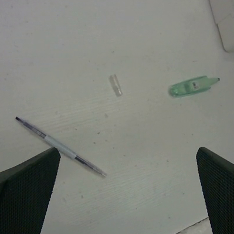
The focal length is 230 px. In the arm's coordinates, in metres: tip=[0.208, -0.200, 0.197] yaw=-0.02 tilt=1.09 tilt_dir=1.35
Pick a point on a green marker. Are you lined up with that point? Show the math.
Green marker: at (193, 86)
Spot straight below the gripper: (81, 168)
Error right in the picture: about 0.184 m
Error up in the picture: about 0.142 m
Picture right, in the arm's axes = (cos(yaw), sin(yaw)) = (cos(-0.02), sin(-0.02)) = (1.000, -0.020)
Picture up, in the arm's axes = (-sin(yaw), cos(yaw)) = (0.020, 1.000)
Move = error right * picture right + error up * picture up = 0.184 * (1.000, -0.020) + 0.142 * (0.020, 1.000) = (0.187, 0.138) m
Target = tip + move = (0.208, -0.200) + (0.187, 0.138) = (0.395, -0.062) m
Length of the move = sqrt(0.187^2 + 0.138^2) = 0.232 m
Lined up (within 0.02 m)? 0.232 >= 0.02, so no
